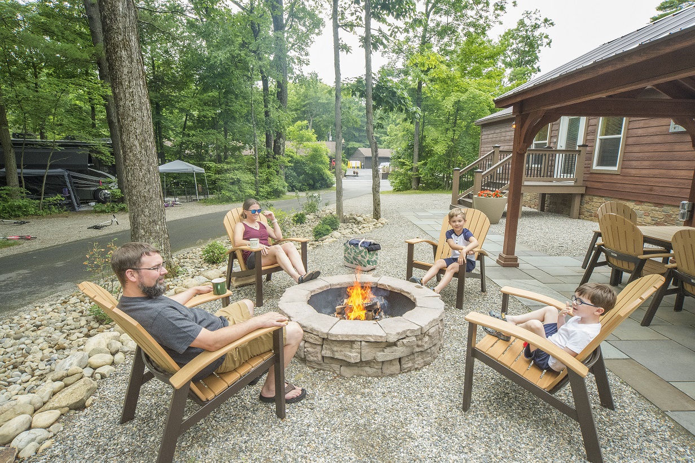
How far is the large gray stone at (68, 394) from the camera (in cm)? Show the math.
Edge pixels: (39, 412), (95, 381)
Physical size ≈ 40.8 cm
Size in pixels = √((95 − 39)² + (412 − 381)²) = 64 px
Focal length ≈ 340 px
Distance from the camera = focal length × physical size / size in pixels = 340 × 40.8 / 64 = 216.7 cm
